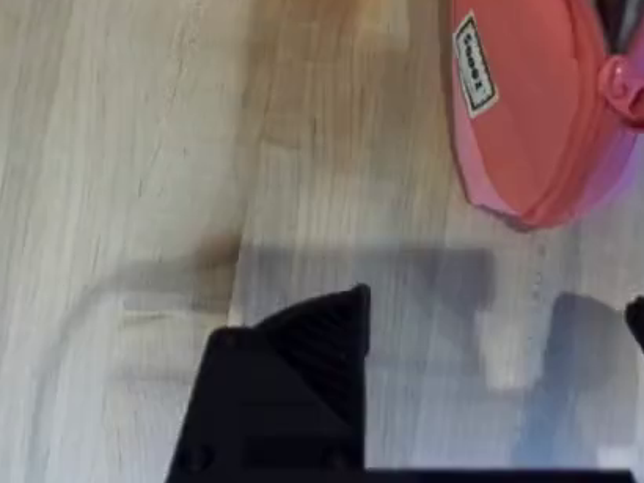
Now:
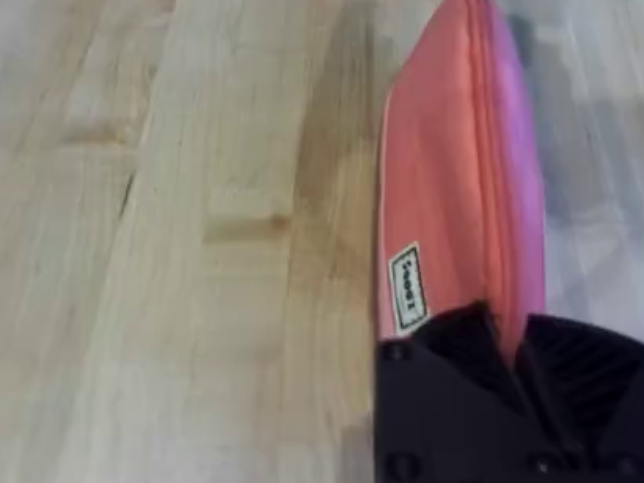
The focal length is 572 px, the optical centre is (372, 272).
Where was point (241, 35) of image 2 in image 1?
out of view
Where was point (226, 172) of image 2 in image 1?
out of view
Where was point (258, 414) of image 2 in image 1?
[244, 111]
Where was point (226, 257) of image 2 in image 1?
out of view
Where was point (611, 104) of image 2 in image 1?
out of view
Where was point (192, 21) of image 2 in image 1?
out of view
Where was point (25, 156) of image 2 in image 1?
out of view
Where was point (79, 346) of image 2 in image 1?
[62, 11]
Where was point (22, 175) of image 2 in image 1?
out of view
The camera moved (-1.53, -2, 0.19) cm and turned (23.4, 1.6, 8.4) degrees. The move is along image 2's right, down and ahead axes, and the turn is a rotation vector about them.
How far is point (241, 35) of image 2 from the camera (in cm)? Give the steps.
Same point in image 1: out of view, so can't triangulate
Estimated depth ≈ 38.1 cm
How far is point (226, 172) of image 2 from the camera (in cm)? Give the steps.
Same point in image 1: out of view, so can't triangulate
Estimated depth ≈ 32.7 cm
